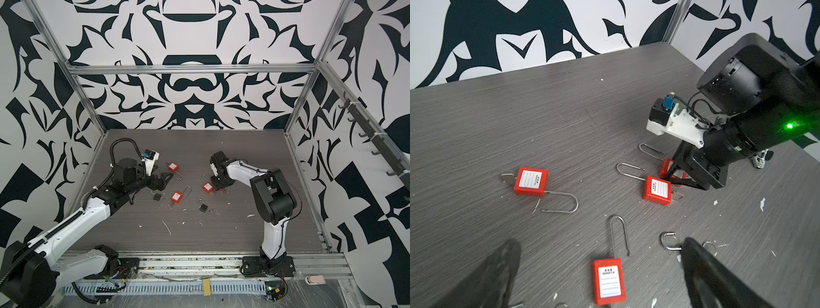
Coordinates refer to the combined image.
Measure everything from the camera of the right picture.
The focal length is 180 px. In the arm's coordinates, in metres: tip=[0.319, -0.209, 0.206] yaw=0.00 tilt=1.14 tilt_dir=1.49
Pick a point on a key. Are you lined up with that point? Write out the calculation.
Key: at (506, 177)
Going straight down, the gripper lands at: (573, 279)
Gap right in the image ≈ -0.120 m
Gap up in the image ≈ 0.128 m
Image right, in the arm's axes = (cos(yaw), sin(yaw)) = (cos(0.00), sin(0.00)) = (1.000, 0.000)
Image up, in the arm's axes = (-sin(yaw), cos(yaw)) = (0.000, 1.000)
Move = gap right × image right + gap up × image up = -0.120 × (1.000, 0.000) + 0.128 × (0.000, 1.000) = (-0.120, 0.128) m
Goal = tip + move = (0.319, -0.209) + (-0.120, 0.128) = (0.199, -0.081) m
Length of the move = √((-0.120)² + 0.128²) = 0.175 m
Lined up (within 0.02 m)? 0.175 ≥ 0.02, so no
